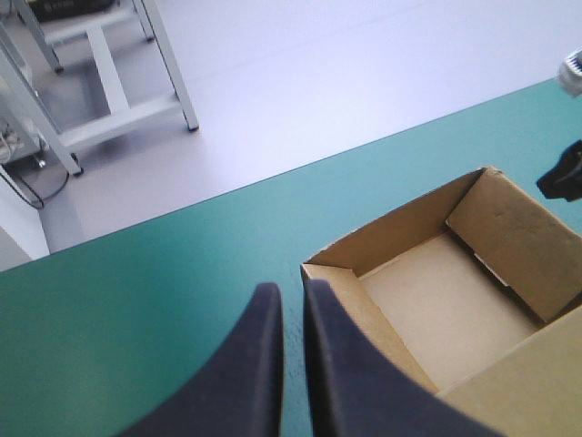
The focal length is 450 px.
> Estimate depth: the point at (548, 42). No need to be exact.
About 1.9 meters
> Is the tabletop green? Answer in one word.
Yes
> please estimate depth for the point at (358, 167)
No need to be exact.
About 0.8 meters
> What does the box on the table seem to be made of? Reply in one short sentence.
It seems to be made of cardboard.
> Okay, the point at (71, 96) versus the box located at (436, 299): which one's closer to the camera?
The box located at (436, 299)
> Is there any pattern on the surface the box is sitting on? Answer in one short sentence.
No, the surface looks plain, with no obvious pattern.
